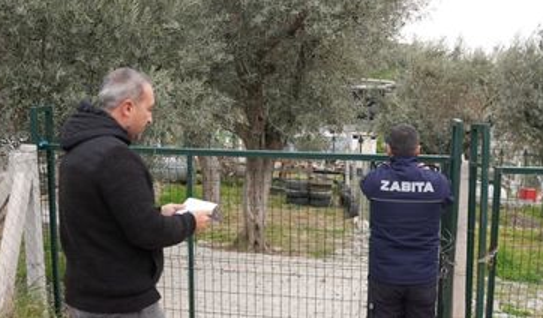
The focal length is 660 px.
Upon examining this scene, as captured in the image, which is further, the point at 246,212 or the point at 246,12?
the point at 246,12

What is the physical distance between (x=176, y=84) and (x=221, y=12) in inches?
115

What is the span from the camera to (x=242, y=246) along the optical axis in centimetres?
659

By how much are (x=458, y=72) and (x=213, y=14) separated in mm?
21209

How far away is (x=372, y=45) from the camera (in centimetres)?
1157

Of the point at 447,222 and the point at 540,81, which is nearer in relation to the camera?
the point at 447,222

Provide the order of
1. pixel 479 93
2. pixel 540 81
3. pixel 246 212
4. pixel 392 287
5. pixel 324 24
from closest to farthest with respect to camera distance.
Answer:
pixel 392 287
pixel 246 212
pixel 324 24
pixel 540 81
pixel 479 93

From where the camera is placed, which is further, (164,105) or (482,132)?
(164,105)

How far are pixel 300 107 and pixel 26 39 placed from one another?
5615mm

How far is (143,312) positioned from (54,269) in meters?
2.97

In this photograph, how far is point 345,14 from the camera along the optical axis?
10337 millimetres

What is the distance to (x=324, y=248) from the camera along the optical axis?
5.98m

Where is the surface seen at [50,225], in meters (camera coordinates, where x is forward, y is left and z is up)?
(5.69, 1.86, -0.56)

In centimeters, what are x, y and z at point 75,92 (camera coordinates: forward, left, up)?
(756, 219, 75)

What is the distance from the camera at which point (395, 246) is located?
437 centimetres

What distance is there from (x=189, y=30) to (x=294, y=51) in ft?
8.38

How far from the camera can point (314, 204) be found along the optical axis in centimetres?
717

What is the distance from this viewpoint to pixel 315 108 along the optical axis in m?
12.4

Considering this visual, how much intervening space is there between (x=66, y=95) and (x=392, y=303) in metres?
4.68

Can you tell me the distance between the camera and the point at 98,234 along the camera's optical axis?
279cm

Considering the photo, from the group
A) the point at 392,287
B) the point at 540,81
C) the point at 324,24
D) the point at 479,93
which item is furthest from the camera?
the point at 479,93

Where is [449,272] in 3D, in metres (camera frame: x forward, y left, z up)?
(4.82, -1.32, -0.84)

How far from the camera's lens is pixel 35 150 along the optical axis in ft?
17.3
